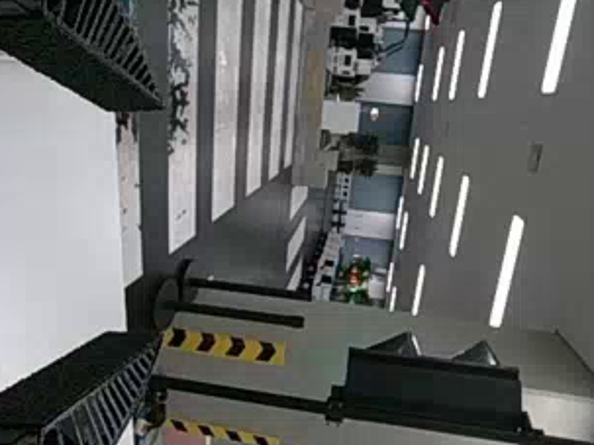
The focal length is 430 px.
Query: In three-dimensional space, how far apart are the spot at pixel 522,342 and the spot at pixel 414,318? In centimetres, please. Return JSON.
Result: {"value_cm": 74.4}
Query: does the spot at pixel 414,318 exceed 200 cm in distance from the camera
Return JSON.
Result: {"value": true}
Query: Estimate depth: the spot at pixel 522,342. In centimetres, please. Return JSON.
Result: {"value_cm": 286.7}
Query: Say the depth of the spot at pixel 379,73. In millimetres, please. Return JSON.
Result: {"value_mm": 14254}
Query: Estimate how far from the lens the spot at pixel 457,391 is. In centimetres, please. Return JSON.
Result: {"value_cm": 171.4}
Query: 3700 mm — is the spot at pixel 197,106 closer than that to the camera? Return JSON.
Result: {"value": true}
